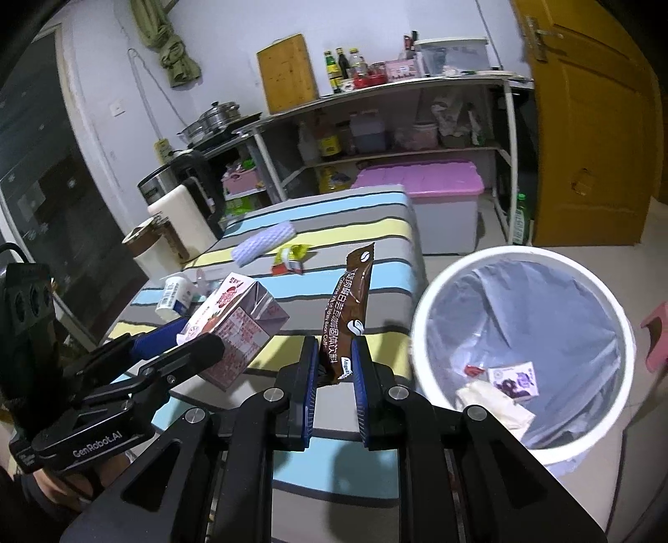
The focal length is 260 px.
**Question:** camera to the point at [218, 80] distance pls
In millimetres, please. Answer in JSON.
**Answer:** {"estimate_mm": 1068}

**Question:** camera to the point at [349, 424] distance pls
In millimetres, please. Answer in JSON.
**Answer:** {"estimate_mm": 163}

**Question:** camera to the point at [283, 101] distance pls
In millimetres, please. Answer in JSON.
**Answer:** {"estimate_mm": 1036}

**Question:** camera to the point at [276, 358] distance pls
In millimetres, please. Answer in JSON.
**Answer:** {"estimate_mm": 229}

